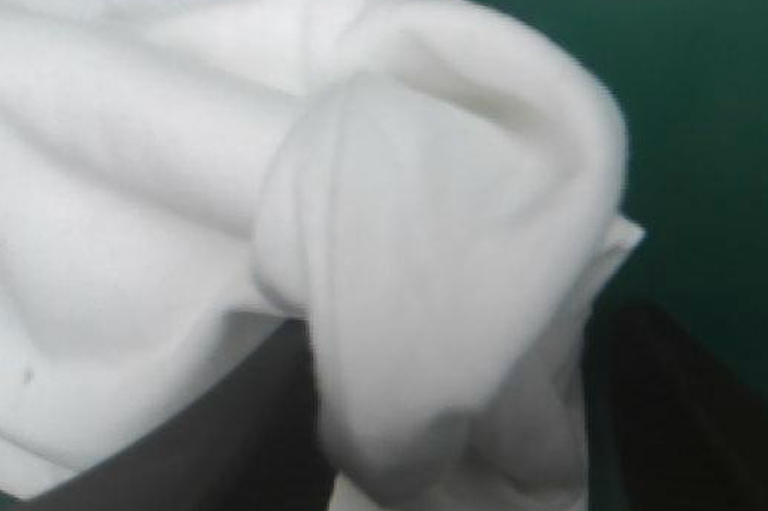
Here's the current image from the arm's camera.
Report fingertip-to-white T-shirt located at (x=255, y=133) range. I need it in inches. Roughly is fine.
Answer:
Roughly 2 inches.
